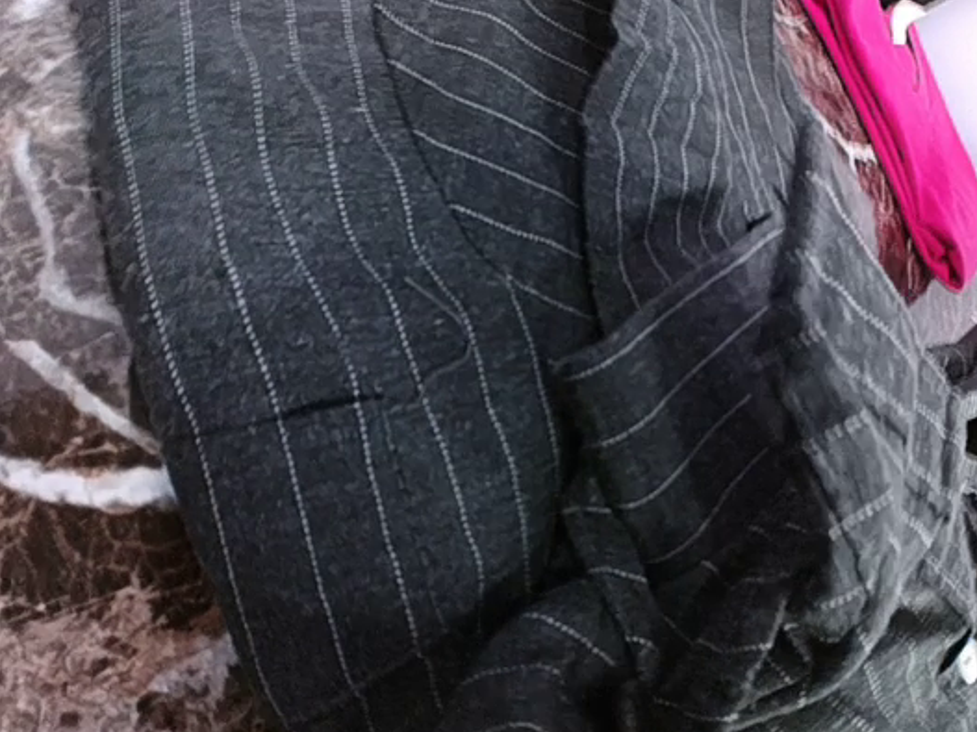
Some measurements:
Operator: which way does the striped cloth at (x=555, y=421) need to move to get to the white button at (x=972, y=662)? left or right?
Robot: right
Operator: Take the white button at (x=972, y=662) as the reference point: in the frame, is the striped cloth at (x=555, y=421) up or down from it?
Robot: up
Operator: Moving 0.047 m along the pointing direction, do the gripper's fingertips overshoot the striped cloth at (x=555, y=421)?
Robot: yes
